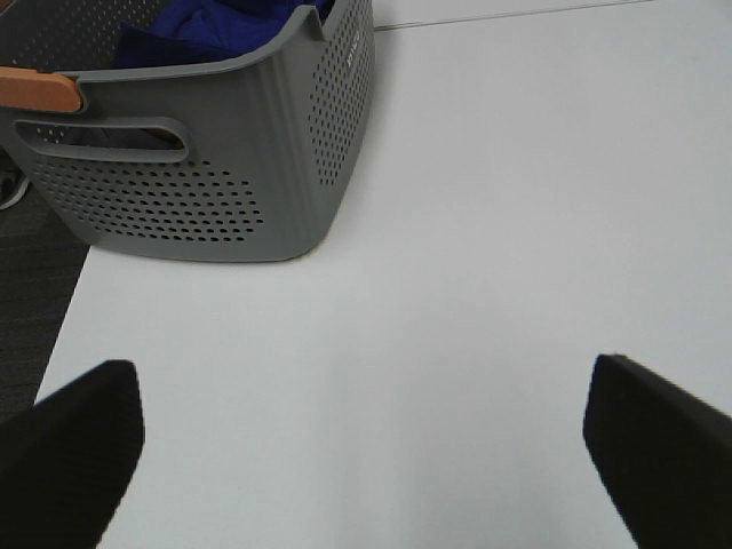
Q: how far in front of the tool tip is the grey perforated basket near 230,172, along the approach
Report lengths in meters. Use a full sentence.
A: Along where the gripper points, the separation between its tips and the grey perforated basket near 230,172 is 0.28 meters.
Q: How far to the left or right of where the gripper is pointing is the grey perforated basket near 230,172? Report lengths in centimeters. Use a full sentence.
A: Lining my fingers up with the grey perforated basket near 230,172 takes a sideways move of 9 centimeters to the left.
